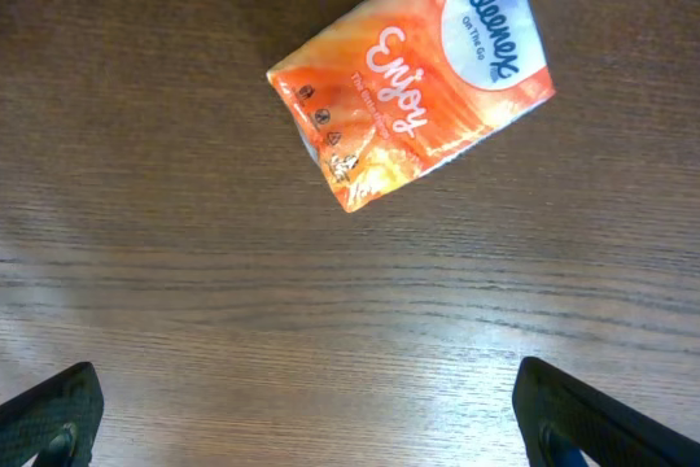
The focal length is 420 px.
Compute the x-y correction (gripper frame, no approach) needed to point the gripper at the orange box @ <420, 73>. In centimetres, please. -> right: 3.3, up: 6.0
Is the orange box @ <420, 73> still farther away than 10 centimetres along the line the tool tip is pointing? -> no
